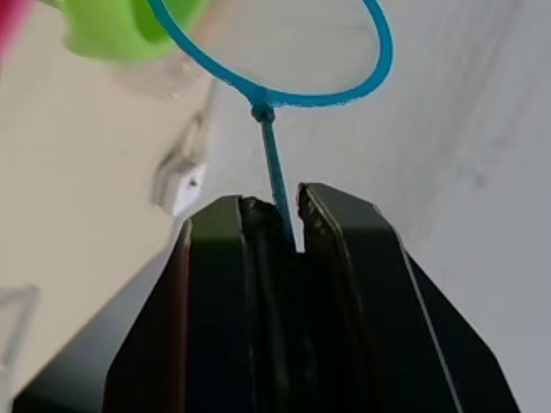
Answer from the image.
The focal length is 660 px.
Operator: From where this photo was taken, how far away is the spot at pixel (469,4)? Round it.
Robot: 58 centimetres.
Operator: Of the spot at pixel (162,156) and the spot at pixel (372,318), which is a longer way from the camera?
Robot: The spot at pixel (162,156).
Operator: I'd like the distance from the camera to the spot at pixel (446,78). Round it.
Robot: 61 centimetres.
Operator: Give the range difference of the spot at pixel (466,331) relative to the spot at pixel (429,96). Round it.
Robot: -55 centimetres.
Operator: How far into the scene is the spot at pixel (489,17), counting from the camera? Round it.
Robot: 58 centimetres.
